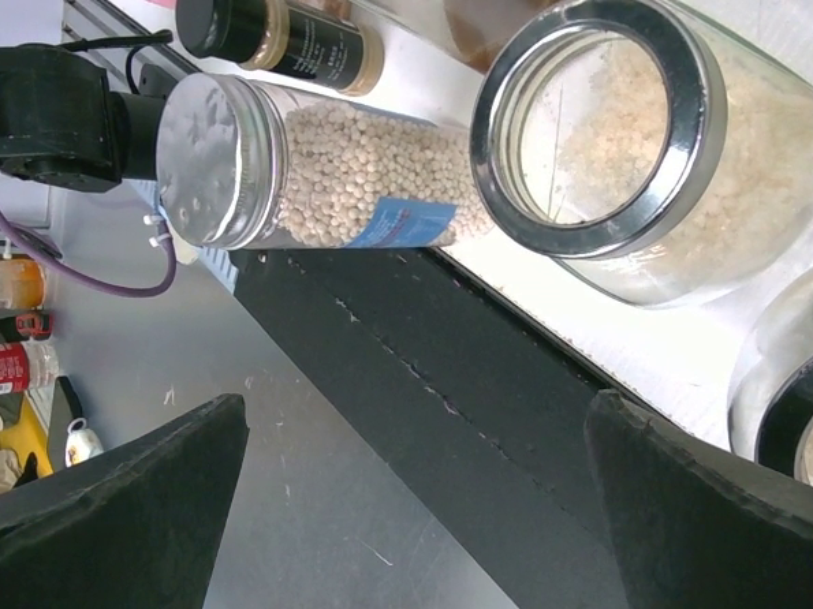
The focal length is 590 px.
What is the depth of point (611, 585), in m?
0.278
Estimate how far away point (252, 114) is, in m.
0.184
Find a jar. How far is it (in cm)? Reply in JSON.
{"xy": [656, 142], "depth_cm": 14.5}
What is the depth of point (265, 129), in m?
0.187
